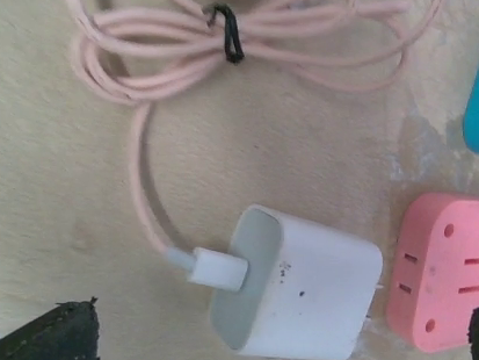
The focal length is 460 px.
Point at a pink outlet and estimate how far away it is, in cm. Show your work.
Position in the image: (454, 237)
Opposite edges: (433, 351), (460, 196)
Size in pixels = √((460 − 433)² + (351 − 196)²) = 157 px
Actual size ≈ 6.6 cm
Depth = focal length × actual size ÷ size in pixels = 460 × 6.6 ÷ 157 = 19.3 cm
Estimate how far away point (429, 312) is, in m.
0.182
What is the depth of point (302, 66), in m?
0.149
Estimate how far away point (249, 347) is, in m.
0.133
